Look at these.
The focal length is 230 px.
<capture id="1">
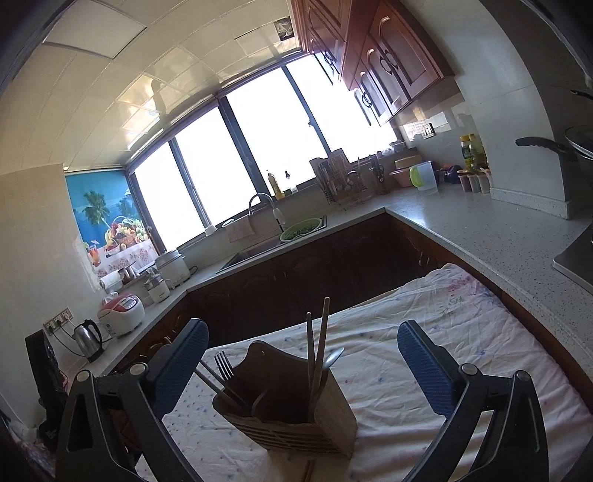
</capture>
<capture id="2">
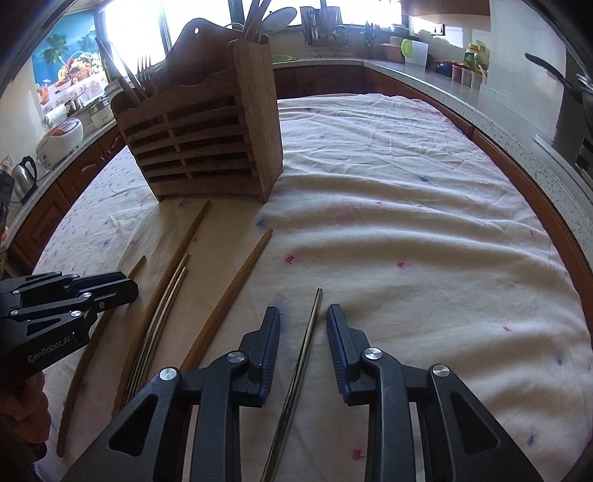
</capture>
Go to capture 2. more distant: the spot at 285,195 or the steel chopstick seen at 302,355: the spot at 285,195
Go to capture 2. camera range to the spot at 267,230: 170 mm
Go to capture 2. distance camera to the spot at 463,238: 148 mm
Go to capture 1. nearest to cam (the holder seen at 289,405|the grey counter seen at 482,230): the holder
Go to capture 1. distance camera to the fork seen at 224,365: 279 mm
